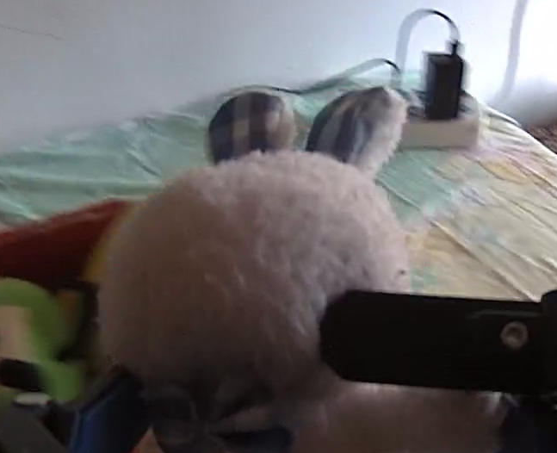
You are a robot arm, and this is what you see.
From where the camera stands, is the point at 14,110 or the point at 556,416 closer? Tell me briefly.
The point at 556,416, it seems.
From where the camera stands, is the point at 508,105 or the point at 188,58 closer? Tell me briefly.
The point at 188,58, it seems.
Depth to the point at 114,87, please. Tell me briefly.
71.1 centimeters.
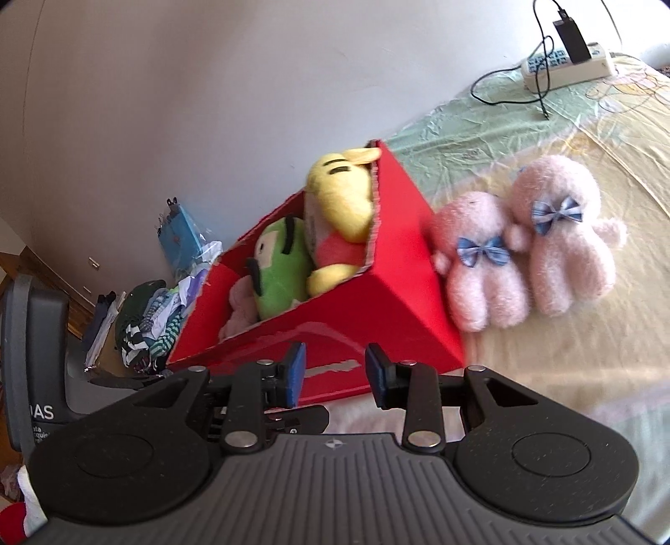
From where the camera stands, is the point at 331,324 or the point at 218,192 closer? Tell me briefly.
The point at 331,324, it seems.
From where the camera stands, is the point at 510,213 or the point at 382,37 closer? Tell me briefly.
The point at 510,213, it seems.
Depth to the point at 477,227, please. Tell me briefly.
22.2 centimeters.
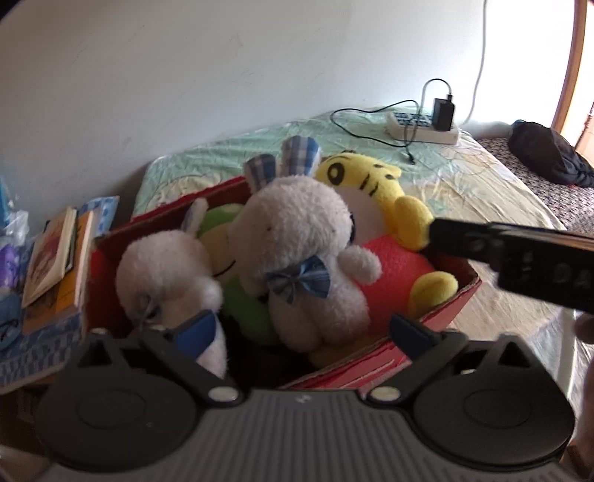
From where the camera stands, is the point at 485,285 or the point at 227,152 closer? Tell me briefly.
The point at 485,285, it seems.
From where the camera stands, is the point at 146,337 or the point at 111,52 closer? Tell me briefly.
The point at 146,337, it seems.
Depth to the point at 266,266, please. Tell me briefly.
16.1 centimeters.
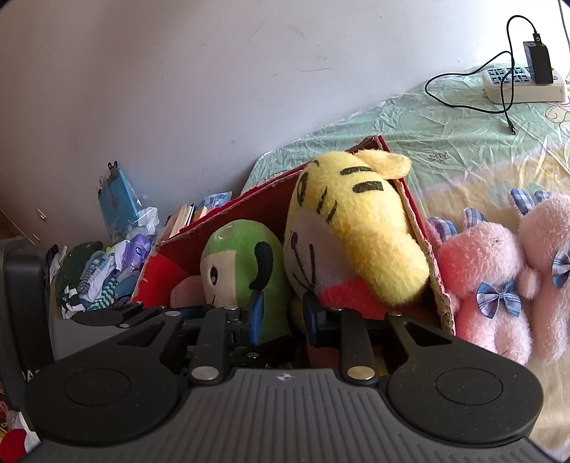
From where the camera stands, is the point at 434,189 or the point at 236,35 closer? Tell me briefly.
The point at 434,189, it seems.
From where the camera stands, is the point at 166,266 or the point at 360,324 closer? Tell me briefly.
The point at 360,324, it seems.
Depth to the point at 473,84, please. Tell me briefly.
35.9 centimeters.
